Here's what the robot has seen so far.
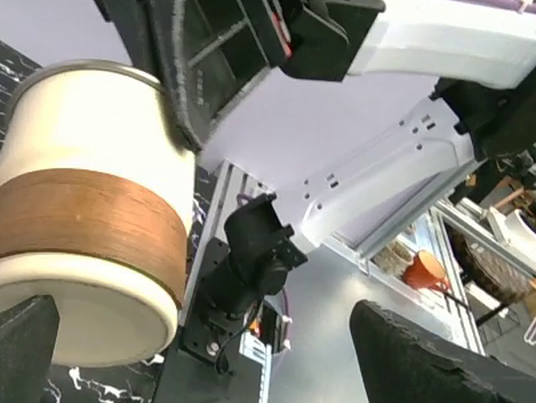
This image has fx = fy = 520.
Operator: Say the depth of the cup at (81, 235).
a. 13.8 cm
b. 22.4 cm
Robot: a. 13.8 cm
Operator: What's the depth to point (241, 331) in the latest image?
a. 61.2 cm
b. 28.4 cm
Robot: a. 61.2 cm
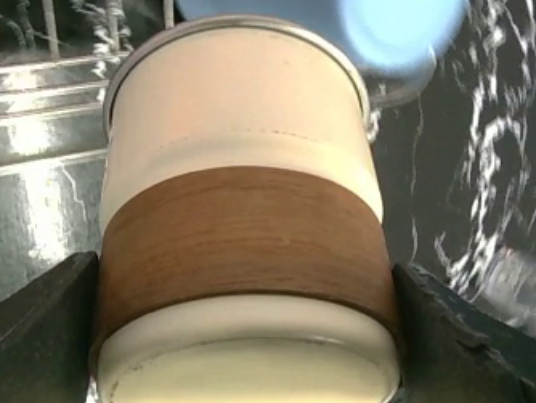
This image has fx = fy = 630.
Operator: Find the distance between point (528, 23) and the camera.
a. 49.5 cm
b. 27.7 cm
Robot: a. 49.5 cm
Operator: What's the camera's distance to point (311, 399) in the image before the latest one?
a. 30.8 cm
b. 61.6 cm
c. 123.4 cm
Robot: b. 61.6 cm
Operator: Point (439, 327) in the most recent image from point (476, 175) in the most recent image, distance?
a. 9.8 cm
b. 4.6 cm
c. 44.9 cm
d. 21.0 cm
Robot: c. 44.9 cm
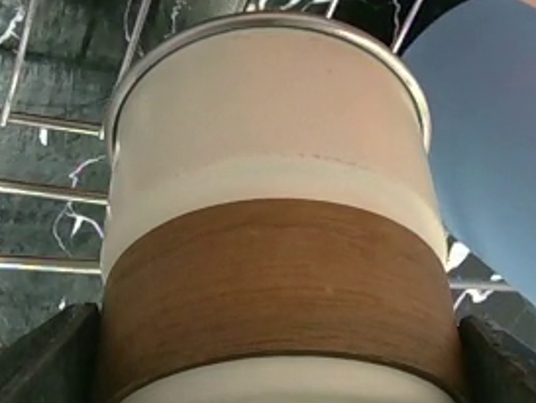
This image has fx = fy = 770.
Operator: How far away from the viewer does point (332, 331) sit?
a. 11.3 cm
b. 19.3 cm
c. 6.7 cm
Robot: a. 11.3 cm
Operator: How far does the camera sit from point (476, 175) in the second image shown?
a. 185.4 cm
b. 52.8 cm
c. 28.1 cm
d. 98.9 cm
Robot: b. 52.8 cm
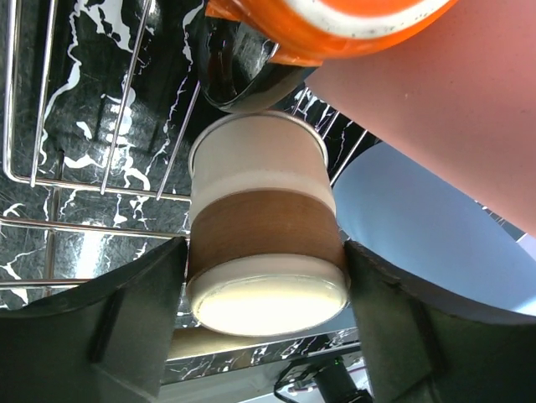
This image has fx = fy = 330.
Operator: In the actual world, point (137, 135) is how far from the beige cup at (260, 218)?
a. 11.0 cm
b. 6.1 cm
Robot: a. 11.0 cm
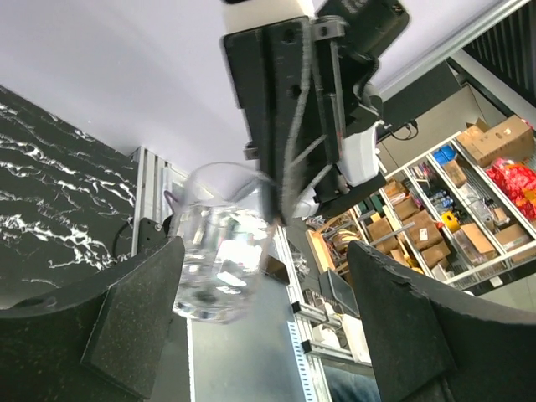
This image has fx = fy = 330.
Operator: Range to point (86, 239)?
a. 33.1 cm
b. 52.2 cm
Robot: b. 52.2 cm
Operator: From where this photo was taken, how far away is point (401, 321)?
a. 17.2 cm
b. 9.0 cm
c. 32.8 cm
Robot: b. 9.0 cm
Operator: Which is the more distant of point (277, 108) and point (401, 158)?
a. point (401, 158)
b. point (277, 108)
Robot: a. point (401, 158)
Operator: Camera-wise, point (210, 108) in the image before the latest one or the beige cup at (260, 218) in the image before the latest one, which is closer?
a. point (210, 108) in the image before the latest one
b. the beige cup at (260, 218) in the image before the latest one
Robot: b. the beige cup at (260, 218) in the image before the latest one
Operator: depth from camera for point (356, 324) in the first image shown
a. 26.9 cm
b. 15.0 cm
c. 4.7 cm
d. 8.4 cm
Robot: b. 15.0 cm
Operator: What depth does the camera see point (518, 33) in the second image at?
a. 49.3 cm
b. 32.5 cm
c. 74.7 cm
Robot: a. 49.3 cm
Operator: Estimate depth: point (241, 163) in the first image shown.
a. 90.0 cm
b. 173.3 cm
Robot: a. 90.0 cm
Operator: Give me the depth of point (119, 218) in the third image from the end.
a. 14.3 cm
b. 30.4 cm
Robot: a. 14.3 cm
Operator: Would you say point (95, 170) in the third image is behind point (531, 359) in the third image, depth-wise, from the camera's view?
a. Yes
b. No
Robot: a. Yes
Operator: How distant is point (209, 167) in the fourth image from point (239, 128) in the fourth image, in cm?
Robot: 2.2 cm
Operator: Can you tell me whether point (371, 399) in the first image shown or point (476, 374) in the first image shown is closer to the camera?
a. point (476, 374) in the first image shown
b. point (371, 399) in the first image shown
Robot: a. point (476, 374) in the first image shown
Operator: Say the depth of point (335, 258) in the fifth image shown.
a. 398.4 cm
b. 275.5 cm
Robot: a. 398.4 cm
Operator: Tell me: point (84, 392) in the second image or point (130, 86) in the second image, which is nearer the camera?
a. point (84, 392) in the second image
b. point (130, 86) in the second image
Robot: a. point (84, 392) in the second image
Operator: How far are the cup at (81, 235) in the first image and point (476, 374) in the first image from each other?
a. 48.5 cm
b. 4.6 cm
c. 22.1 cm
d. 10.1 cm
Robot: d. 10.1 cm
